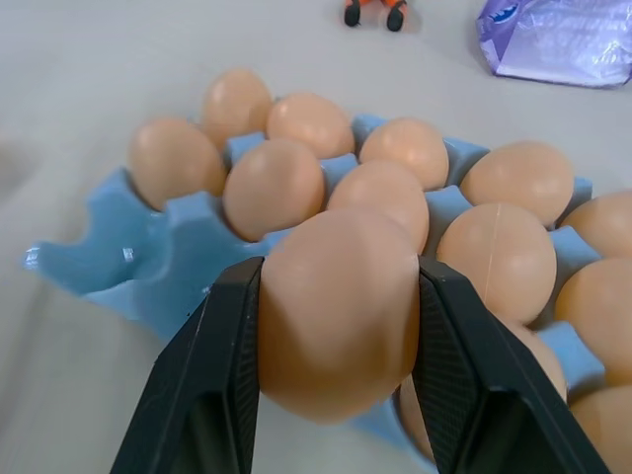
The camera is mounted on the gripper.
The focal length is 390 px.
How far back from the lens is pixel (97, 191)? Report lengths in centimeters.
~16.7 centimeters
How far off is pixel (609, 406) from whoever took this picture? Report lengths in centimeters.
~11.5 centimeters
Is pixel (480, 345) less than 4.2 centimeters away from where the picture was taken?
nope
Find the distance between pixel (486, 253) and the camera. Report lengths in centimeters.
~14.6 centimeters
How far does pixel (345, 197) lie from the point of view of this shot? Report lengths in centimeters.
~16.0 centimeters
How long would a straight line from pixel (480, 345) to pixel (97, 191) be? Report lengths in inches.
~6.4 inches
